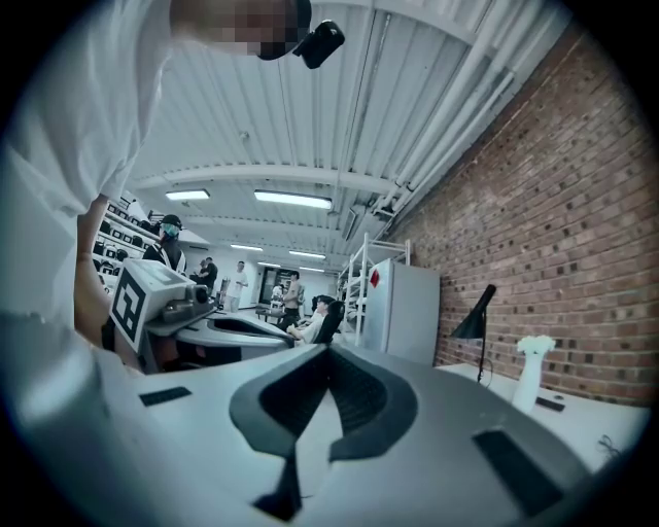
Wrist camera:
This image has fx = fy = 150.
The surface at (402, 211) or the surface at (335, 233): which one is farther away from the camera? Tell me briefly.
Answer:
My answer is the surface at (335, 233).
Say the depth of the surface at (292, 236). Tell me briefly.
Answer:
It's 410 centimeters away.
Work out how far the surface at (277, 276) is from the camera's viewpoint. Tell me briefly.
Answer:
Close to 454 centimeters.
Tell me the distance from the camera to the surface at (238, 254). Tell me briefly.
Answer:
457 centimeters.
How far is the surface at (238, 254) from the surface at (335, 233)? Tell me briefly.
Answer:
321 centimeters
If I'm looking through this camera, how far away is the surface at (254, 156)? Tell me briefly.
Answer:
184 centimeters or so.
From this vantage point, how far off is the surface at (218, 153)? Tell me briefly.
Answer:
Maybe 172 centimeters.
